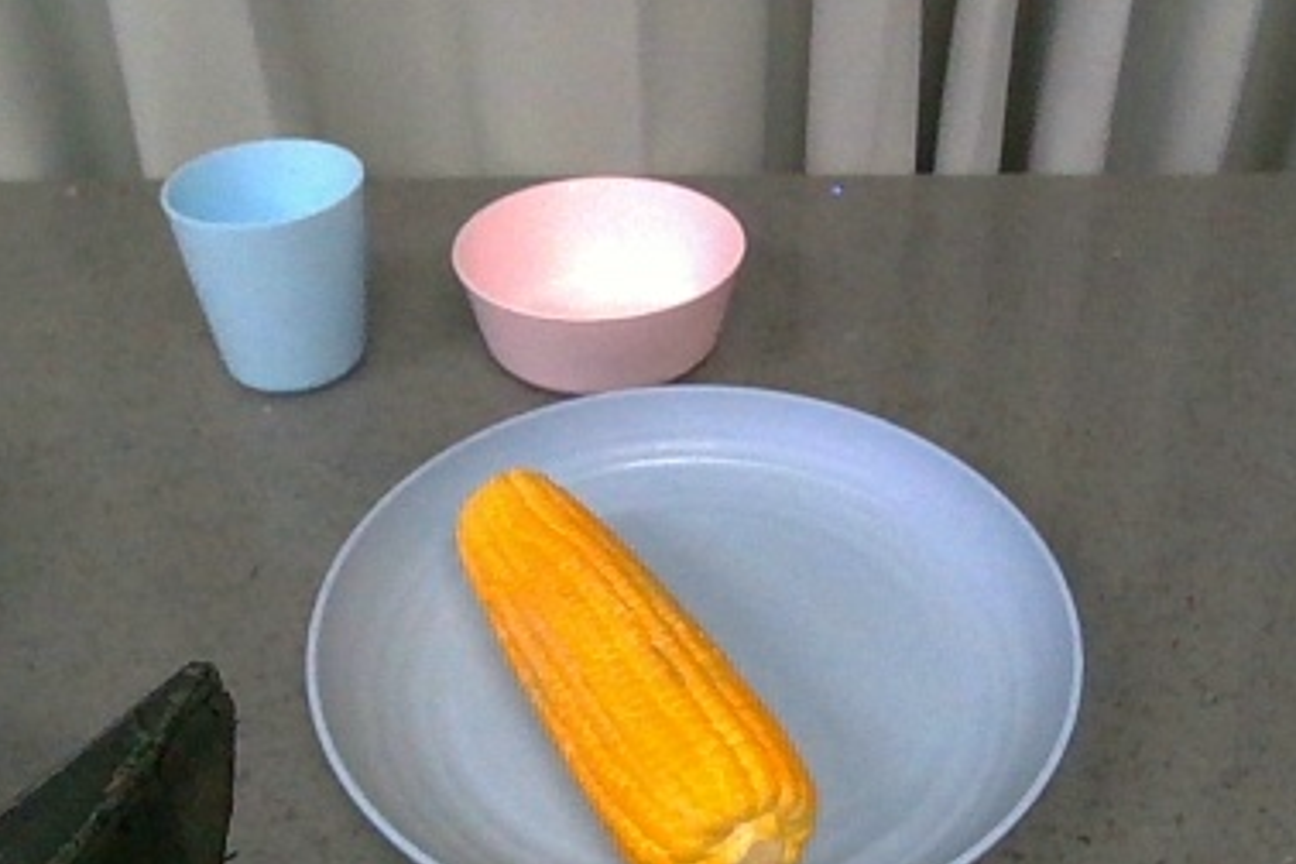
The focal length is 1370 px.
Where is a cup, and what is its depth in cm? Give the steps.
Position in the image: (310, 337)
Endpoints: (259, 143), (275, 393)
Size in pixels = √((275 − 259)² + (393 − 143)²) = 251 px
True size ≈ 10.5 cm
Distance from the camera = focal length × true size / size in pixels = 1370 × 10.5 / 251 = 57.3 cm
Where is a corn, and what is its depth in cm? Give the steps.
Position in the image: (684, 759)
Endpoints: (554, 732), (705, 632)
Size in pixels = √((705 − 554)² + (732 − 632)²) = 181 px
True size ≈ 4.8 cm
Distance from the camera = focal length × true size / size in pixels = 1370 × 4.8 / 181 = 36.3 cm
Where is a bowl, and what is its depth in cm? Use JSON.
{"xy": [598, 279], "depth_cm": 61.3}
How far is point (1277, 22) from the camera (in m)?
0.703
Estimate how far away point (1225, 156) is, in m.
0.741
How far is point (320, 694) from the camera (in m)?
0.378
